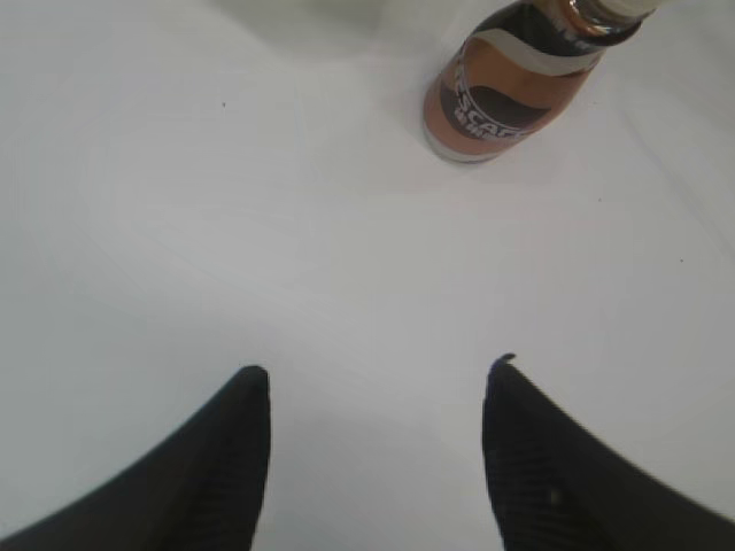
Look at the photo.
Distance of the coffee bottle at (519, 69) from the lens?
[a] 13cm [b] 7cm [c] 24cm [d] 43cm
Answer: [c]
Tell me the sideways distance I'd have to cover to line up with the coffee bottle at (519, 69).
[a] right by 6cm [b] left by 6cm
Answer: [a]
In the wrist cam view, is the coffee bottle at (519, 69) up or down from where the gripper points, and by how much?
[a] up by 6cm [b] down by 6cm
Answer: [a]
